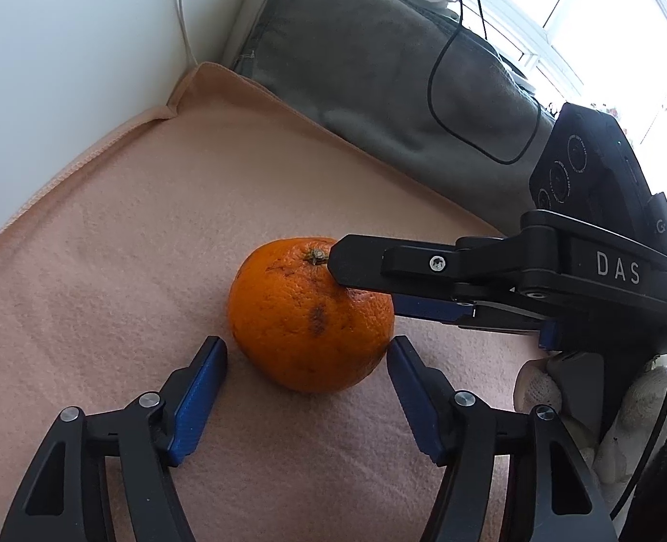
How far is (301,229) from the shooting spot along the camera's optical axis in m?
0.195

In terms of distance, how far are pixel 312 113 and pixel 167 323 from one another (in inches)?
10.77

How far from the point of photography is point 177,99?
0.210 meters

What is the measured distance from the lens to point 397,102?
0.905 feet

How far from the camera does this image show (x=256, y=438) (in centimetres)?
10.0

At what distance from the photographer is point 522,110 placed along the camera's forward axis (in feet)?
0.847

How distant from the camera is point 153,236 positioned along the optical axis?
13.4 centimetres

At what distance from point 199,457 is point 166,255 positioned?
97 mm

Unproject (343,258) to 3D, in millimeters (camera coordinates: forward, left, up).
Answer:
(101, -3, 4)

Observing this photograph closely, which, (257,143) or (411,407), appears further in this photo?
(257,143)

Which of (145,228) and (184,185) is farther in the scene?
(184,185)

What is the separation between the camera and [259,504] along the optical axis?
8.2 centimetres

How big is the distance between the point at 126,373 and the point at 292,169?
202 millimetres

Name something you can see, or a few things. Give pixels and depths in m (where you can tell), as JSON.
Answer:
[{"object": "bright window", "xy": [624, 16]}, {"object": "orange", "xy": [310, 314], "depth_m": 0.100}, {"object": "pink cloth", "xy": [120, 242], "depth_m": 0.121}, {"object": "black cable", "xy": [429, 92]}, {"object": "grey cushion", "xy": [385, 73], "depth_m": 0.257}]

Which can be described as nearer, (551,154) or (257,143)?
(551,154)

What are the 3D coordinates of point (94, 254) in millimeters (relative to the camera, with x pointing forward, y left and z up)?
(109, 115, 7)

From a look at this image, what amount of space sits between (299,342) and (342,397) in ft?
0.169

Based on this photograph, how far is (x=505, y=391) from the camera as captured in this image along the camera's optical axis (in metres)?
0.194
